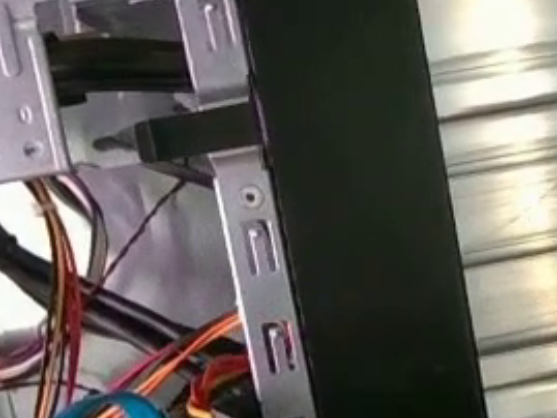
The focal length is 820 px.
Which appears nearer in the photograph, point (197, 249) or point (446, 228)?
point (446, 228)

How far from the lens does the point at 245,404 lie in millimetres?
180

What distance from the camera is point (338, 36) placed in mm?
167

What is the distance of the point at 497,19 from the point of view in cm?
33.5

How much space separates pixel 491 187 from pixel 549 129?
3.5cm

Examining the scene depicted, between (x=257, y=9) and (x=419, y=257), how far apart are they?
6.1cm

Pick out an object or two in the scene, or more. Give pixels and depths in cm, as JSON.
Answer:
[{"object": "case wall", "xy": [321, 108], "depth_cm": 16.9}]

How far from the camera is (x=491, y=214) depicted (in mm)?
344

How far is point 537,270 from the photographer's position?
1.137 ft

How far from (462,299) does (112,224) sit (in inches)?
7.74

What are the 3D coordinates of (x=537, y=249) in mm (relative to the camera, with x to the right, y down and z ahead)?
(112, 18, 346)

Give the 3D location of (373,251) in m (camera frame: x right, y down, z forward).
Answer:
(0.020, 0.009, 0.171)

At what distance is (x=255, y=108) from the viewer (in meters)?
0.17

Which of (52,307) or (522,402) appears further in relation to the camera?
(522,402)

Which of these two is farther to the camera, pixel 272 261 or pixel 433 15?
pixel 433 15

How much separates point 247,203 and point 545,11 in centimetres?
21.4

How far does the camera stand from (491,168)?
0.34 metres

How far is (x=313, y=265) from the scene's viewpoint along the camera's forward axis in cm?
17.2
